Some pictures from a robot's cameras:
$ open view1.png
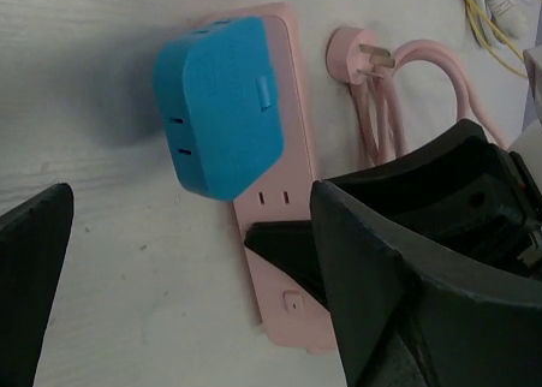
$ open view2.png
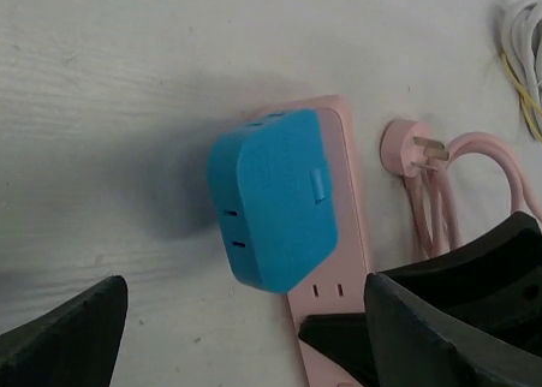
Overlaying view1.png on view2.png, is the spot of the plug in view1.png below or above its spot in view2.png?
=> above
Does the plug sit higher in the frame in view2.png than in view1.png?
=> no
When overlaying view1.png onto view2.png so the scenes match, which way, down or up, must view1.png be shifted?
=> down
